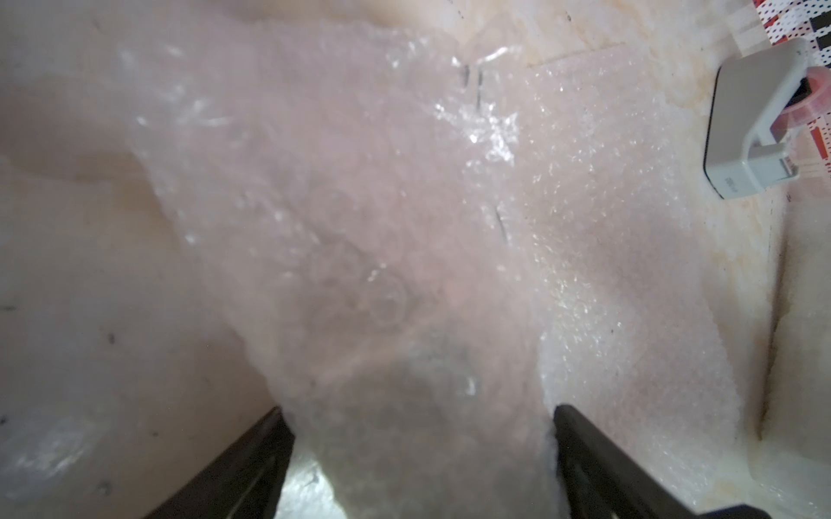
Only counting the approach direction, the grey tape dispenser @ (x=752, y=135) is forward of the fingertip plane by 187 mm.
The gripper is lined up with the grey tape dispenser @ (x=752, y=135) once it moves 267 mm to the right and 64 mm up.
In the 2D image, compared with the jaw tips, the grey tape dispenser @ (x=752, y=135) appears higher.
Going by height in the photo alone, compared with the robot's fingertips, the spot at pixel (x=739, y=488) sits lower.
